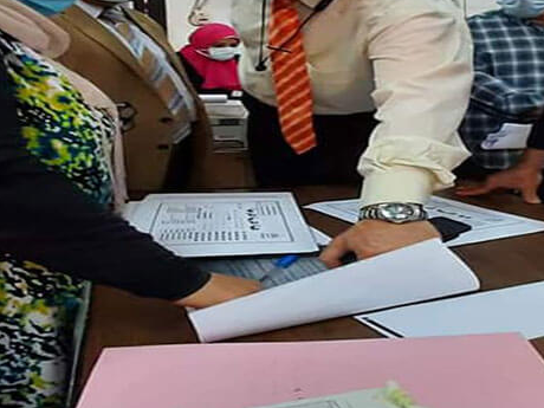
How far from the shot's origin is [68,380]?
0.85 m

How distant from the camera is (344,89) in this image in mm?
1451

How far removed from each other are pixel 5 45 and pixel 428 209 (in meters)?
0.79

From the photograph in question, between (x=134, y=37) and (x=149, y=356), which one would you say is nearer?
(x=149, y=356)

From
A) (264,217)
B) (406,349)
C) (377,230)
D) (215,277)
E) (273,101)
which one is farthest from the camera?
(273,101)

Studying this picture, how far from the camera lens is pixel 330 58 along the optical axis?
142 centimetres

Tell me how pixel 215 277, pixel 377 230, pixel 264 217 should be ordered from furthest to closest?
1. pixel 264 217
2. pixel 377 230
3. pixel 215 277

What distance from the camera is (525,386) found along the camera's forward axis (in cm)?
56

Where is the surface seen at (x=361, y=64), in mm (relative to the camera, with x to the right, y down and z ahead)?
(204, -314, 1395)

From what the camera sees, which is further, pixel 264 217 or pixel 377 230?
pixel 264 217

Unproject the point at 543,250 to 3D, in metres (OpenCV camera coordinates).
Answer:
(0.43, 0.07, 0.97)

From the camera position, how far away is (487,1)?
4.70 meters

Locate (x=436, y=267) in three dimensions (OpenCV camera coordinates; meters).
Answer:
(0.21, 0.08, 0.78)

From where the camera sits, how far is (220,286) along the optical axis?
767mm

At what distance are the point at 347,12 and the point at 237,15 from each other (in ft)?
1.25

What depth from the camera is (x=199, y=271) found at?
2.52 feet

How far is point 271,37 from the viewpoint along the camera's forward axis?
140 cm

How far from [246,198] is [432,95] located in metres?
0.44

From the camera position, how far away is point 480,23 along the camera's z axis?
2660 mm

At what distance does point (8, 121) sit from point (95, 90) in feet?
0.96

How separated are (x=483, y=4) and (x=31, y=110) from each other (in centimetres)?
461

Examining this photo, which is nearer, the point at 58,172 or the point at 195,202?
the point at 58,172

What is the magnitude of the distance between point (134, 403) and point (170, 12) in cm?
410
